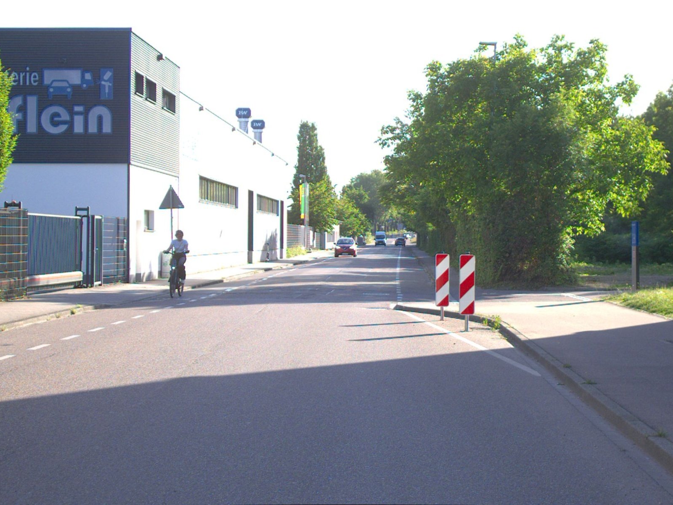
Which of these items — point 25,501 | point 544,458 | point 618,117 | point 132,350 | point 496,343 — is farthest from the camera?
point 618,117

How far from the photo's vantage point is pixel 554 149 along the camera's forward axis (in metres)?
45.8

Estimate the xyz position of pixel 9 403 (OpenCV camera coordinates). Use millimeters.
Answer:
(-3043, 1394, 13427)

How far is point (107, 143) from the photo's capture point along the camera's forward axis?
46.7m

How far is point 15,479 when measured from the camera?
30.1 feet

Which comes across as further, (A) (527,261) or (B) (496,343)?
(A) (527,261)

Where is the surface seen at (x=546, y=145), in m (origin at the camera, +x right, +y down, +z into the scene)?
(6.69, -3.39, 45.87)

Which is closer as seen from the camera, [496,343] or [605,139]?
[496,343]

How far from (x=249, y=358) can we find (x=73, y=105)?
98.6 ft

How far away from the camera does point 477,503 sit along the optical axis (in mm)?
8585

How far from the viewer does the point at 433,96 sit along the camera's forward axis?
5071 cm

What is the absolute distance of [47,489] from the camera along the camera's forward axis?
29.0 ft

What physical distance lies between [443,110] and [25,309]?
23156mm

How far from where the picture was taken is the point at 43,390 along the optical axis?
1455 centimetres

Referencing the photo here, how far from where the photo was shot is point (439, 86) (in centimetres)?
5033

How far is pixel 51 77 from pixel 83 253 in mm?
9086

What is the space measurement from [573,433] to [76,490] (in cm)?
455

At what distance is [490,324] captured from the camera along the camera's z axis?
1058 inches

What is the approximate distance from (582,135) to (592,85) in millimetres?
2204

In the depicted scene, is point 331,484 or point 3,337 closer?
point 331,484

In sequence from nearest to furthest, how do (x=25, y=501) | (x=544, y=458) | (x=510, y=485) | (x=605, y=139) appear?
(x=25, y=501)
(x=510, y=485)
(x=544, y=458)
(x=605, y=139)

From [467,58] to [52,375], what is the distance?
35.7 metres

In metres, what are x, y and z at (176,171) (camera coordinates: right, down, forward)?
(-5.93, -2.99, 53.32)
